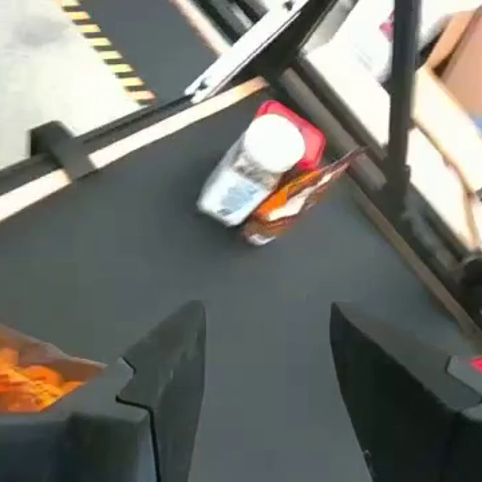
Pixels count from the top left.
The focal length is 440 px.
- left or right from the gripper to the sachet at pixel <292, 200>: right
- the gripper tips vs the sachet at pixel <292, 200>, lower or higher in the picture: lower
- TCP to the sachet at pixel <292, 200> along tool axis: 0.258 m
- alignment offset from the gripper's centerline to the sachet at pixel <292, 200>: right: 0.047 m / down: 0.039 m
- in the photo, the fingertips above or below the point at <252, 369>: above
